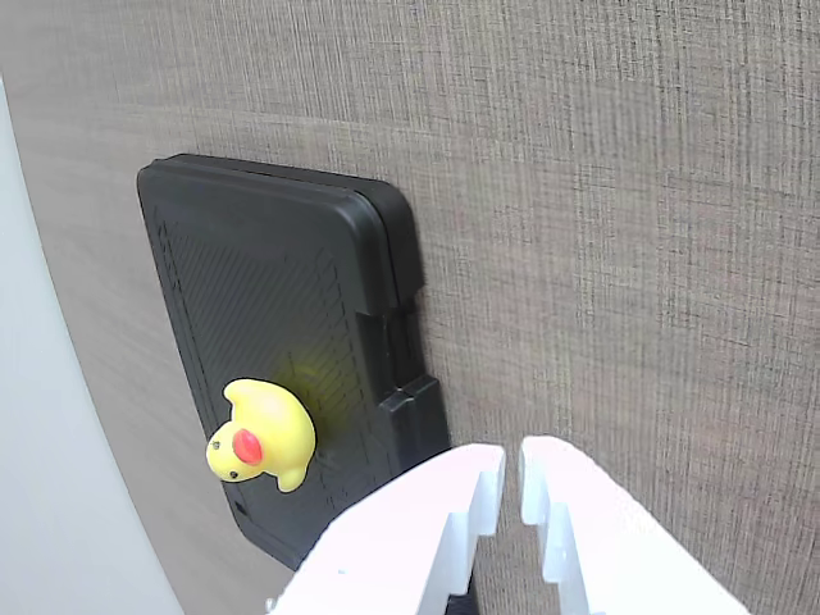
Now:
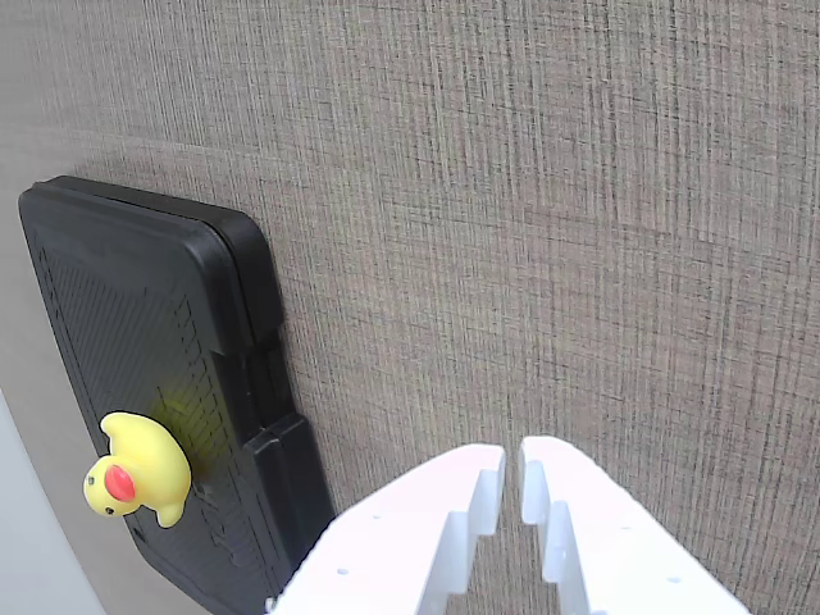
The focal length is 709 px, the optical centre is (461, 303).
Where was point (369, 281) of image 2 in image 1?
[516, 244]
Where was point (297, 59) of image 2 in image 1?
[453, 39]
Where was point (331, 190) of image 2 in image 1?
[483, 159]
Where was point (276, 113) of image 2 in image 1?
[428, 88]
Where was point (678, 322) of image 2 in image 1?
[797, 272]
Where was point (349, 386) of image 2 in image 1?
[485, 347]
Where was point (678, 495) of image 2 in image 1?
[791, 434]
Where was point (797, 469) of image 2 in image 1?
out of view
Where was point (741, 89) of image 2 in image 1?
out of view
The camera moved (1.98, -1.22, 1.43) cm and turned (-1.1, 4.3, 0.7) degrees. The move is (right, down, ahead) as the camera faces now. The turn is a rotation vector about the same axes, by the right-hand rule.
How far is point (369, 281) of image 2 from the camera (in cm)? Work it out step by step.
In image 1: (516, 244)
Lens distortion: small
With the camera's turn undone = (516, 244) rotated by (1.1, -4.3, -0.7) degrees = (462, 230)
Parallax in x = 462 - 369 = 93 px
Pixels from centre = 462 - 461 = 1 px
Depth = (focal length × move right - pixels from centre × move ahead) / parallax = (709 × 1.98 - 1 × 1.43) / 93 = (1403.82 - 1.43) / 93 = 1402.39 / 93 = 15.1 cm
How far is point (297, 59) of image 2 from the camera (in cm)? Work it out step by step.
In image 1: (453, 39)
Lens distortion: too large to triangulate
Depth ≈ 13.3 cm
